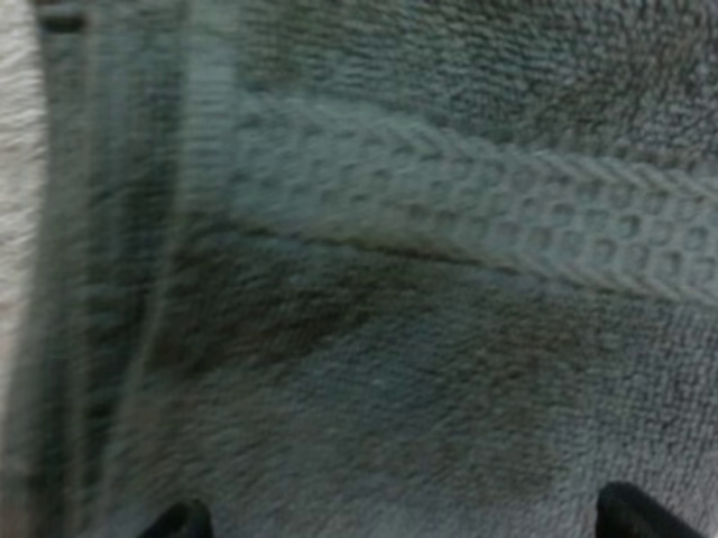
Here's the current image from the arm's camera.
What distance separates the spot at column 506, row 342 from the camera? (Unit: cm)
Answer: 12.7 cm.
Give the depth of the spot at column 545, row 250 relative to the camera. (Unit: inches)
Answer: 4.7 in.
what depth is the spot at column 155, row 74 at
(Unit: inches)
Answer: 4.2 in.
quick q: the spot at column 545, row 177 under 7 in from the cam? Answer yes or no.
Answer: Yes.
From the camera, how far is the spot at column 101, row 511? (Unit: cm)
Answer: 12.1 cm.
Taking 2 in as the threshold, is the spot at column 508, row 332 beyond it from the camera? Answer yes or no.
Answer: Yes.
